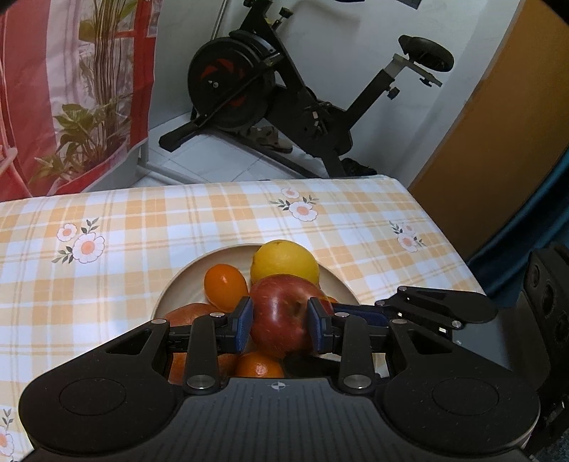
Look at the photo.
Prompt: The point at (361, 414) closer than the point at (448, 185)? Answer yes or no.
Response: yes

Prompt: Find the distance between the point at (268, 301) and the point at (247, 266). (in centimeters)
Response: 10.3 cm

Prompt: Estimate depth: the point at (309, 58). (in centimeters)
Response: 106.3 cm

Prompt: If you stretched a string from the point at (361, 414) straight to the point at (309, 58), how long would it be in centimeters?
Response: 138.0 cm

